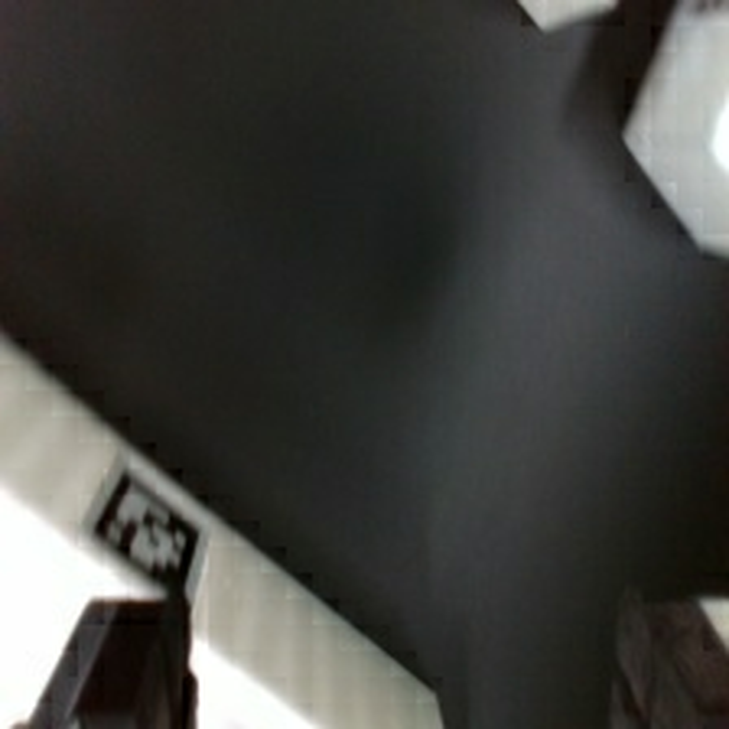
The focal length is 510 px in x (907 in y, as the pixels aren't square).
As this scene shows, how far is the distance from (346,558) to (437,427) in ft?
0.106

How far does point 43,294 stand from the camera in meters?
0.125

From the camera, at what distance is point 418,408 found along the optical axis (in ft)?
0.459

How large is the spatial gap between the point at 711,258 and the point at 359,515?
109 millimetres

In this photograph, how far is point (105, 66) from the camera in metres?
0.121

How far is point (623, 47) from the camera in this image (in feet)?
0.445

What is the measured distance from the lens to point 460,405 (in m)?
0.142

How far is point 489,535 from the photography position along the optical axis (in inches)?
5.87

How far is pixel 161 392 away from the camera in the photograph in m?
0.132

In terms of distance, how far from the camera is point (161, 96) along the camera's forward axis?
0.123 metres

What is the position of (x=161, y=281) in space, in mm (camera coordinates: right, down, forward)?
(-52, -11, 128)

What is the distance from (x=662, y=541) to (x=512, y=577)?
0.158 feet

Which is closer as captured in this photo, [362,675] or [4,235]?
[4,235]

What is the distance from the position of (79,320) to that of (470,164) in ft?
0.330

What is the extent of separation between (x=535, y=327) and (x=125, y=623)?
109 millimetres

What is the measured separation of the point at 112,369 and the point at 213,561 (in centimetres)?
3.7

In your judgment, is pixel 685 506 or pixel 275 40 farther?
pixel 685 506

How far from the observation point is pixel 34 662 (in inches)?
5.14

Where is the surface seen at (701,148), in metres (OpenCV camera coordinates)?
(0.080, -0.029, 0.124)

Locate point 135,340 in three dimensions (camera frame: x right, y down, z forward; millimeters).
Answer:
(-59, -3, 129)

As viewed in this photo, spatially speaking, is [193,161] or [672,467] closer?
[193,161]
